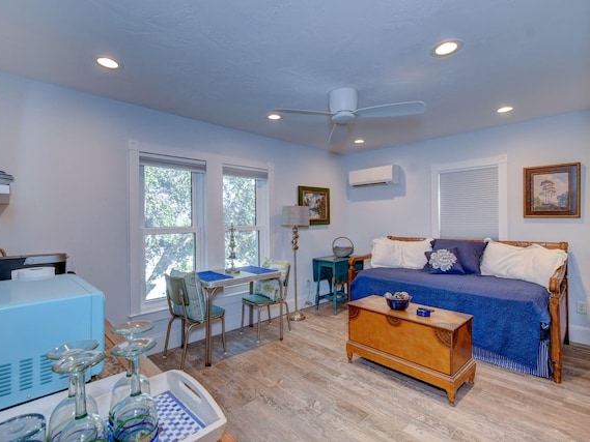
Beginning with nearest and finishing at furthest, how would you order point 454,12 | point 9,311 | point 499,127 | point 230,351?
point 9,311
point 454,12
point 230,351
point 499,127

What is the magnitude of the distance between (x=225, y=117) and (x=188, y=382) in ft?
9.35

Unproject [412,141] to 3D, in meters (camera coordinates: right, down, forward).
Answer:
(1.62, -1.10, 4.31)

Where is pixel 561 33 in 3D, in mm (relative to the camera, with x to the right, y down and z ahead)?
(1565, -1103, 1842)

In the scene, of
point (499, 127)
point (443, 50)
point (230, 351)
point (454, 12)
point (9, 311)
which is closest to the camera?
point (9, 311)

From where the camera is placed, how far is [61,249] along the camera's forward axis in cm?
250

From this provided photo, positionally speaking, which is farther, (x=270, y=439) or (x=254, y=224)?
(x=254, y=224)

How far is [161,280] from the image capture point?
10.6 feet

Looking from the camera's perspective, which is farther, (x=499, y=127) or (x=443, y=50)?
(x=499, y=127)

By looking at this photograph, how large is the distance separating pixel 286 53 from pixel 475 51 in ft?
4.00

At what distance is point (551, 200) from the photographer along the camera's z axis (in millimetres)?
3322

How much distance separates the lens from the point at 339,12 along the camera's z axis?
164 centimetres

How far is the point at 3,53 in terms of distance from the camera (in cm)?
198

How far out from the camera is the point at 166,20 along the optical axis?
168 cm

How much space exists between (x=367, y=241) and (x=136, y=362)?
4.47 m

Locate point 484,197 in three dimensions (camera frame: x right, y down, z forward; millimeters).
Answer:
(2302, -289, 3794)

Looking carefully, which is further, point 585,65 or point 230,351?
point 230,351

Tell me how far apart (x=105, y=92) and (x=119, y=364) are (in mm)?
2413

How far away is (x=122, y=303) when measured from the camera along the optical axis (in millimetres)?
2846

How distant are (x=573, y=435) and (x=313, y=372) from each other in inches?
67.0

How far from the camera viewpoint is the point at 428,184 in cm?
425

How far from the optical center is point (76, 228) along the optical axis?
8.47 feet

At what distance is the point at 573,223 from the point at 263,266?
10.9 feet
